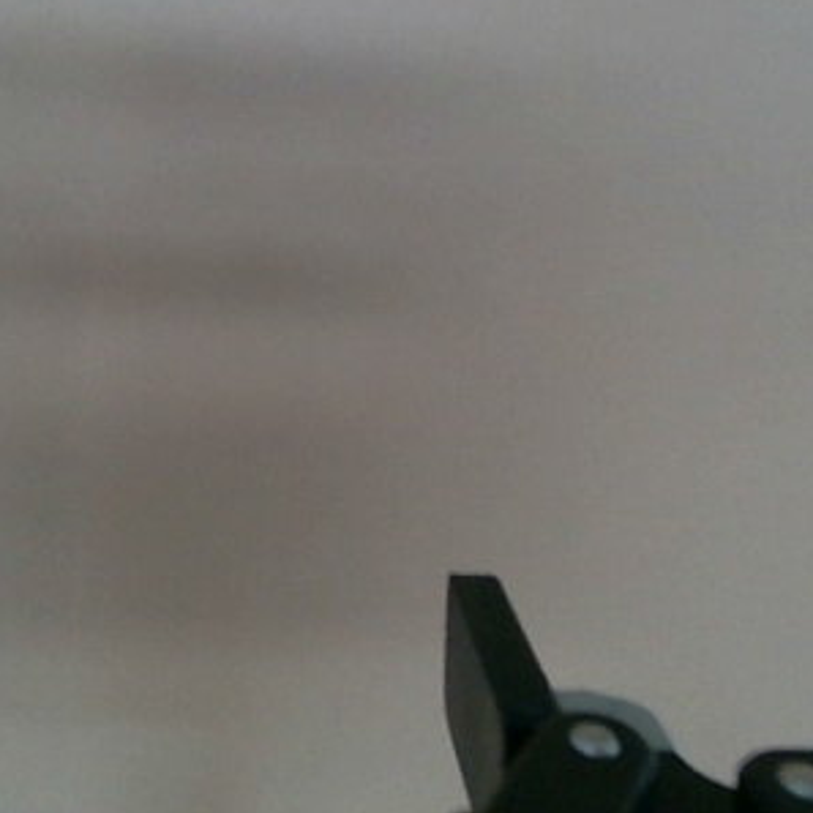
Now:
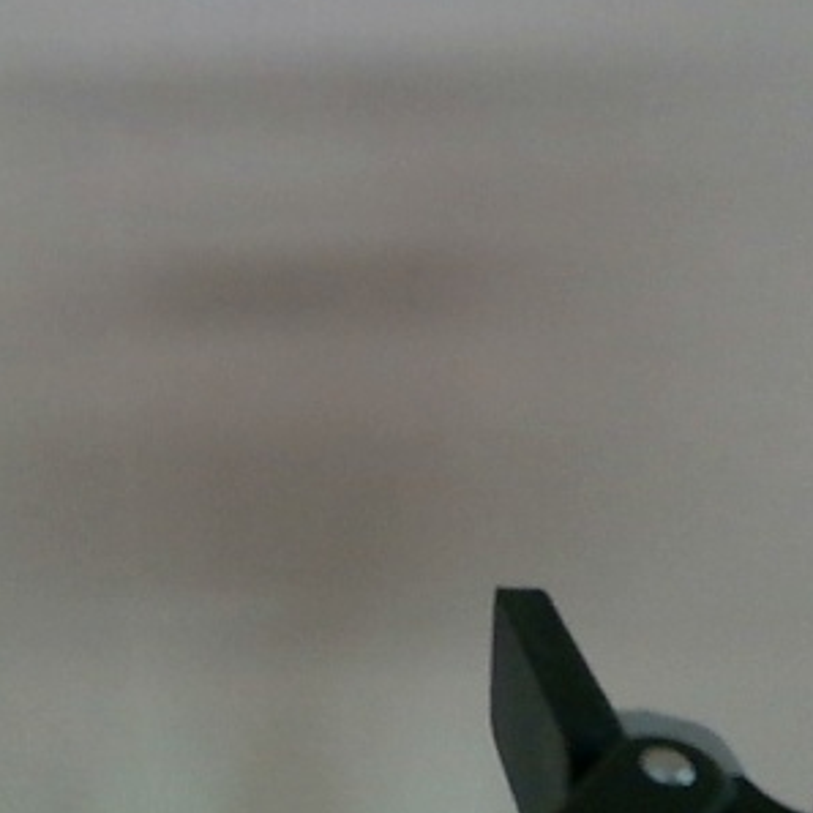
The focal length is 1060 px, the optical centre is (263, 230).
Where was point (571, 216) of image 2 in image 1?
[517, 351]
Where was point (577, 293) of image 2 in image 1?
[516, 420]
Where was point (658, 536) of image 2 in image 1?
[571, 641]
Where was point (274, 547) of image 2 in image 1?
[216, 644]
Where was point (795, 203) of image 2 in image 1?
[713, 349]
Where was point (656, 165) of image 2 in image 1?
[596, 309]
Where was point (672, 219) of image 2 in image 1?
[606, 358]
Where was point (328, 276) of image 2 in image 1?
[291, 395]
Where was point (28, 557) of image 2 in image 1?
out of view
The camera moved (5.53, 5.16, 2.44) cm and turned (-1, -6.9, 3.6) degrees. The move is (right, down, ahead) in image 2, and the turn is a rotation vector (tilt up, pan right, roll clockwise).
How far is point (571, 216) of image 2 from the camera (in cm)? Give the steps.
In image 1: (517, 351)
Lens distortion: small
Corrected for the turn = (517, 351) rotated by (1, 6.9, -3.6) degrees = (663, 316)
Disparity in y = 316 − 216 = 100 px
Pixels from centre = 316 − 230 = 86 px
Depth = (focal length × move down − pixels from centre × move ahead) ÷ disparity = (1060 × 5.16 − 86 × 2.44) ÷ 100 = (5469.6 − 209.84) ÷ 100 = 5259.76 ÷ 100 = 52.6 cm
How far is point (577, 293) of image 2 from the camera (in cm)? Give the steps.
In image 1: (516, 420)
Lens distortion: small
Corrected for the turn = (516, 420) rotated by (1, 6.9, -3.6) degrees = (666, 387)
Disparity in y = 387 − 293 = 94 px
Pixels from centre = 387 − 230 = 157 px
Depth = (focal length × move down − pixels from centre × move ahead) ÷ disparity = (1060 × 5.16 − 157 × 2.44) ÷ 94 = (5469.6 − 383.08) ÷ 94 = 5086.52 ÷ 94 = 54.1 cm
